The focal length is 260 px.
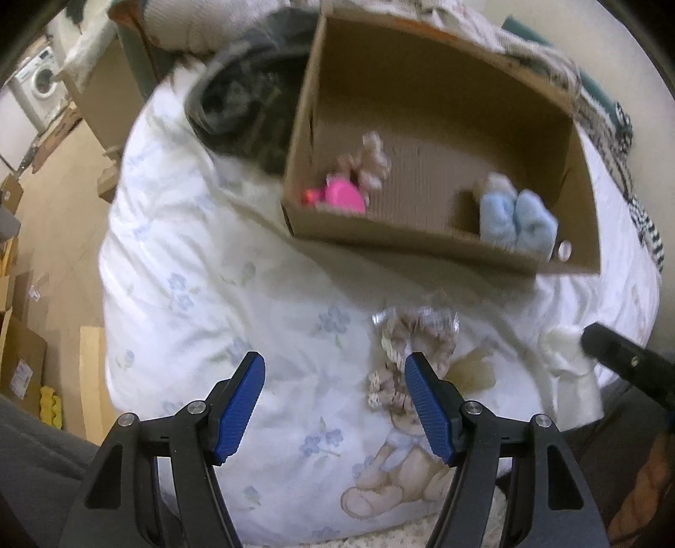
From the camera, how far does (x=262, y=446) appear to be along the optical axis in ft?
0.513

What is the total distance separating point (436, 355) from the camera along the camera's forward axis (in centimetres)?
17.5

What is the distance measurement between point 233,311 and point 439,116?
298 millimetres

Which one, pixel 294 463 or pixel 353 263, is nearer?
pixel 294 463

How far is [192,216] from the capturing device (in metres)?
0.197

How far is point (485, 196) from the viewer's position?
0.672 ft

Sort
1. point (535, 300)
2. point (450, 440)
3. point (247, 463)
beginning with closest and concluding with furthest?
point (450, 440)
point (247, 463)
point (535, 300)

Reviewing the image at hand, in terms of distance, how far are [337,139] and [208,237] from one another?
0.151 metres

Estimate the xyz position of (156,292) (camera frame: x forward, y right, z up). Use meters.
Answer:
(0.176, -0.146, -0.004)

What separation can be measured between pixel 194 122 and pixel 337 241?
7.68 inches

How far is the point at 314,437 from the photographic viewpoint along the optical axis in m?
0.164

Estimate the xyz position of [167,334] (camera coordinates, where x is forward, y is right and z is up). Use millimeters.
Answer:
(169, -130, -37)

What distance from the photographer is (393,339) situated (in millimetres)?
184

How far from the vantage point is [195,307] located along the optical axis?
17.9cm

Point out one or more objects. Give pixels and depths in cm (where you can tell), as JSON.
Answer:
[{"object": "washer", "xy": [40, 80]}, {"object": "printed bear", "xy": [396, 468], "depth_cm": 16.2}]

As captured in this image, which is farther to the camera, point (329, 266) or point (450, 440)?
point (329, 266)

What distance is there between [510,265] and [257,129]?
263mm

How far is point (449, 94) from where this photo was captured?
19.9 centimetres
